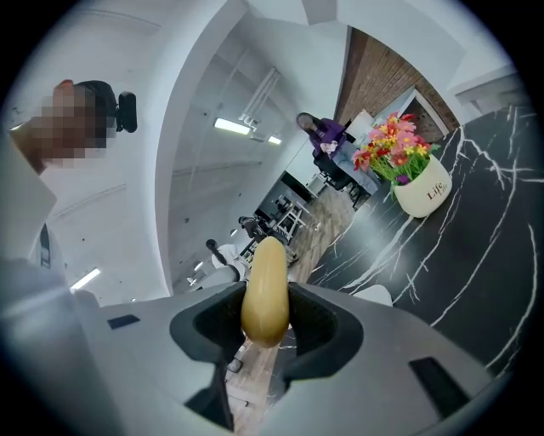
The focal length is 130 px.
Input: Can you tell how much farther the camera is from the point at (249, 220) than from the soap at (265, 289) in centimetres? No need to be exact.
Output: 266
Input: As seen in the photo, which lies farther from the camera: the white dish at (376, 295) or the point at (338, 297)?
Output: white dish at (376, 295)
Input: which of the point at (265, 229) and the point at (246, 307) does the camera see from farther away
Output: point at (265, 229)
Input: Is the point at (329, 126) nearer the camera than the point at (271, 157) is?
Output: Yep
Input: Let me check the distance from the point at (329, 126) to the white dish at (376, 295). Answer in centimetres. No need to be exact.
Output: 173
